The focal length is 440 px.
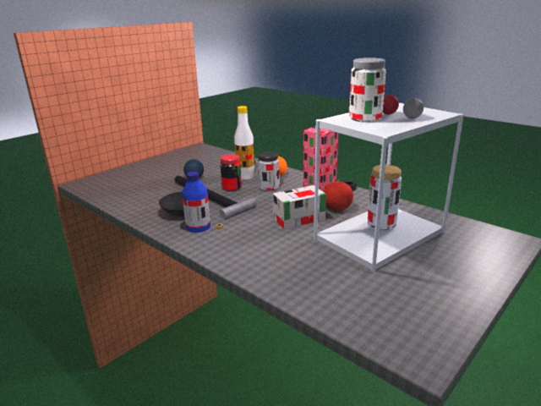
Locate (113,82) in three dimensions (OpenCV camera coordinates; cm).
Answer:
(-53.1, -40.8, 147.8)

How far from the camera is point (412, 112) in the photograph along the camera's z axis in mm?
913

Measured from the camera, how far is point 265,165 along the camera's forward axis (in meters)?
1.304

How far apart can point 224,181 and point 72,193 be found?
482mm

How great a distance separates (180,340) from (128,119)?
957 mm

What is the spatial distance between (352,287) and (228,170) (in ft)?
1.918

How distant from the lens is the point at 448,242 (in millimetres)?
1038

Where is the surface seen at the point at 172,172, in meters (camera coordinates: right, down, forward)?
(-0.339, -0.107, 1.516)

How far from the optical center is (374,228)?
1.076 m

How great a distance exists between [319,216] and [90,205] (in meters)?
0.679

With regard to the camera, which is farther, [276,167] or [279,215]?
[276,167]

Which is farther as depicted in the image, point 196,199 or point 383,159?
point 196,199

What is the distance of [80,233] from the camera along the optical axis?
1.537m

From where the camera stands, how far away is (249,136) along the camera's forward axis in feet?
4.550

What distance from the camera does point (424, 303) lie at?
83.4 centimetres

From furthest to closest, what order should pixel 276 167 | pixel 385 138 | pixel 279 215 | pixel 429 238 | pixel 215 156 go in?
pixel 215 156 → pixel 276 167 → pixel 279 215 → pixel 429 238 → pixel 385 138

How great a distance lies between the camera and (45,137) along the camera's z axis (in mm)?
1361
